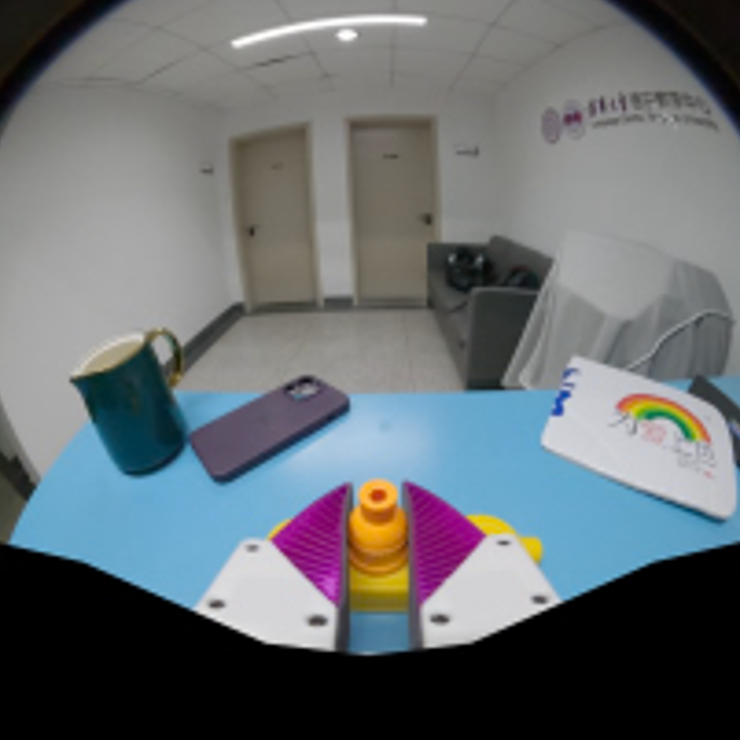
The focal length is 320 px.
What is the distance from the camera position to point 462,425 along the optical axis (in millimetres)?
311

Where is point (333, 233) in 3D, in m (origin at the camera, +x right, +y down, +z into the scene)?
(-0.374, -1.385, 3.066)

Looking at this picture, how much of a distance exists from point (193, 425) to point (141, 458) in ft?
0.287

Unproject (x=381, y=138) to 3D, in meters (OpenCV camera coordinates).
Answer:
(0.115, -2.355, 2.653)

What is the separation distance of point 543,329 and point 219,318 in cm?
294.5

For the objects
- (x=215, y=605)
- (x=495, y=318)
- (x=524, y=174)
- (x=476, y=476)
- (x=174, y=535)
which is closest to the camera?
(x=215, y=605)

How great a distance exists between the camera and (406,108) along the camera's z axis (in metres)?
2.443

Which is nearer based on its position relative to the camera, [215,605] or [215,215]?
[215,605]

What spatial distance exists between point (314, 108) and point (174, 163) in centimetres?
152.9

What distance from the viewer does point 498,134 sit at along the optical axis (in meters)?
2.413

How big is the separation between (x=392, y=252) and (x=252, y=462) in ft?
10.583

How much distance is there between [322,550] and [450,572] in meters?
0.045

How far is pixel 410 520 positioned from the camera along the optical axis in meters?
0.125

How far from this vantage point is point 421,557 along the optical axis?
0.093m

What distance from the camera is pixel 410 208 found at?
9.779 feet

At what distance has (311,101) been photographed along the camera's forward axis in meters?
2.408

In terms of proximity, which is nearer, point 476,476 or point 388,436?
point 476,476

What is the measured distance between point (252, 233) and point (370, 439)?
3480mm

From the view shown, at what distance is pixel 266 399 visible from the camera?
1.106ft

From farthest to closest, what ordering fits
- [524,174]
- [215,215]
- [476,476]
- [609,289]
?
1. [215,215]
2. [524,174]
3. [609,289]
4. [476,476]

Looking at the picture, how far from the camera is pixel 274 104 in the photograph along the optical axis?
240.5 cm

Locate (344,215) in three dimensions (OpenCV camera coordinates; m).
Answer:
(-0.259, -1.557, 2.982)

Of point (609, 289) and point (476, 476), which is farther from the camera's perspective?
point (609, 289)
